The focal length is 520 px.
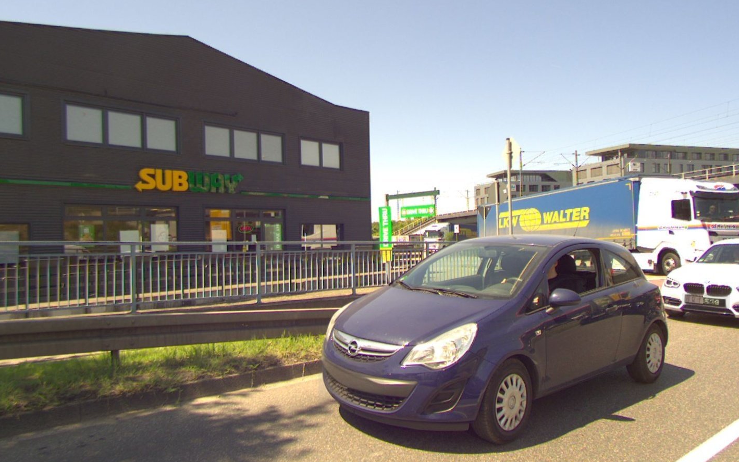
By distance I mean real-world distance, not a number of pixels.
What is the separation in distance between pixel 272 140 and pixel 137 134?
17.5ft

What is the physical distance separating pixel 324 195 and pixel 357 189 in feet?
6.97

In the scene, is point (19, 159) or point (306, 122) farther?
point (306, 122)

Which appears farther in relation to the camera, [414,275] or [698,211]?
[698,211]

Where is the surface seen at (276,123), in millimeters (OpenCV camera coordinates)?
(-3649, -4023, 20029)

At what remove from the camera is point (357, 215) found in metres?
23.2

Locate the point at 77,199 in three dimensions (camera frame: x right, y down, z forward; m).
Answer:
(-8.56, -0.88, 14.72)

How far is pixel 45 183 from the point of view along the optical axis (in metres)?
14.0

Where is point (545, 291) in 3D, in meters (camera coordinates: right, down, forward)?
(1.58, 0.53, 4.77)

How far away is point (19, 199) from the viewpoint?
1362 centimetres

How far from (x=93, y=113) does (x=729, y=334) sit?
16248 mm

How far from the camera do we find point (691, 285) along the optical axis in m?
9.28

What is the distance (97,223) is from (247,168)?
5442mm

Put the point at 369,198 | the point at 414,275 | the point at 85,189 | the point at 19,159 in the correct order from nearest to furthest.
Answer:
the point at 414,275
the point at 19,159
the point at 85,189
the point at 369,198

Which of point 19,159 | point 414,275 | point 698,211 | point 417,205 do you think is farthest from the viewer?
point 698,211

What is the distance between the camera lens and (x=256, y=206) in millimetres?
19321

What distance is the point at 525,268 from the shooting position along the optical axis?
4.37 metres

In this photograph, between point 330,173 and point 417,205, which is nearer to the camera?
point 417,205

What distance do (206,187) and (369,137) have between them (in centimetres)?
896

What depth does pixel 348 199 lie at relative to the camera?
75.0 ft

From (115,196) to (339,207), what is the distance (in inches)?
373

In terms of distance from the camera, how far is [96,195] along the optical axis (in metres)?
15.1

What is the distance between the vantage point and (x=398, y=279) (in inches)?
199
